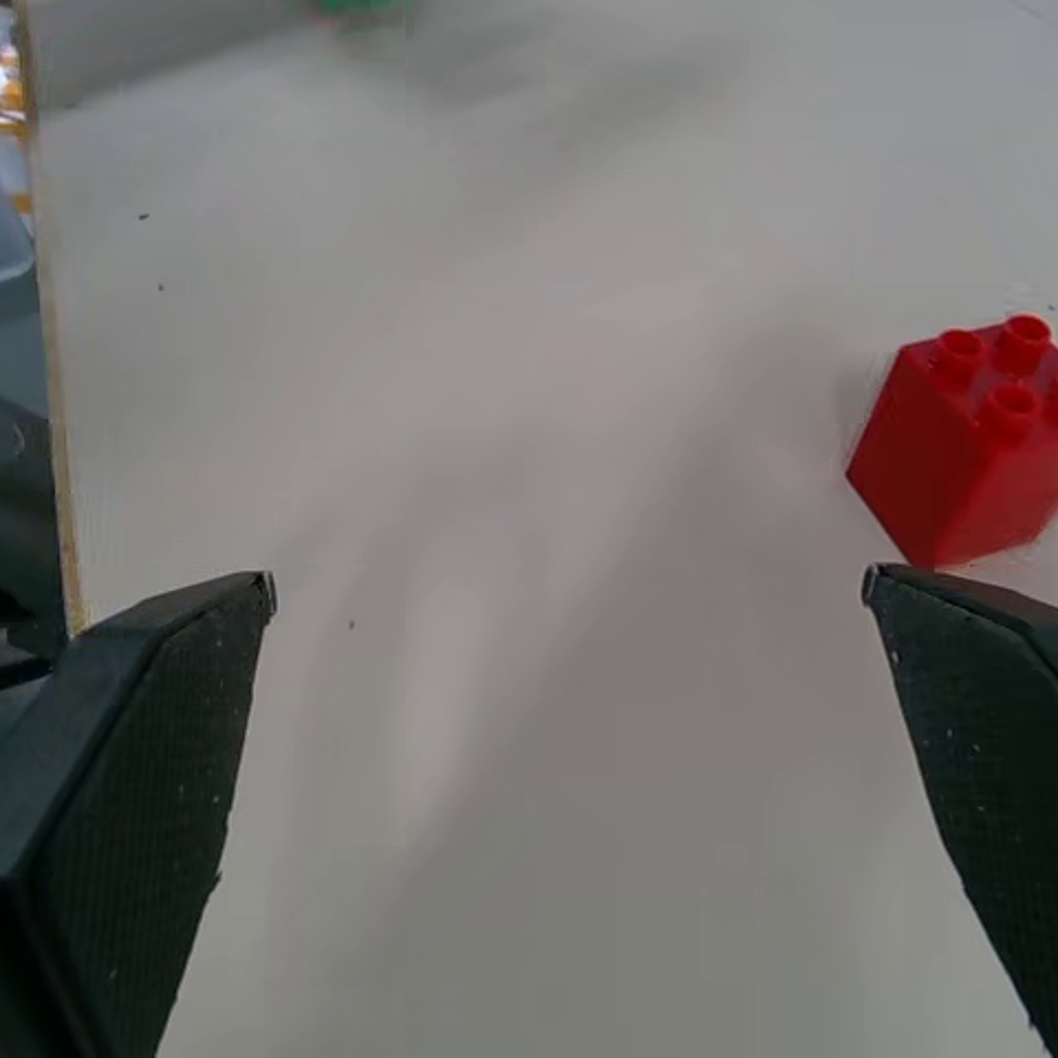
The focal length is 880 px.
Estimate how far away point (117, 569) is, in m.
0.181
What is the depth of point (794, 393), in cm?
21.4
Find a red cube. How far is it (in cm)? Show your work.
Position in the image: (984, 444)
Edges: (887, 531), (1057, 347)
Size in pixels = √((1057 − 887)² + (531 − 347)²) = 251 px
Actual size ≈ 4.8 cm
Depth = focal length × actual size / size in pixels = 880 × 4.8 / 251 = 16.8 cm
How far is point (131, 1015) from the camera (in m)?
0.064
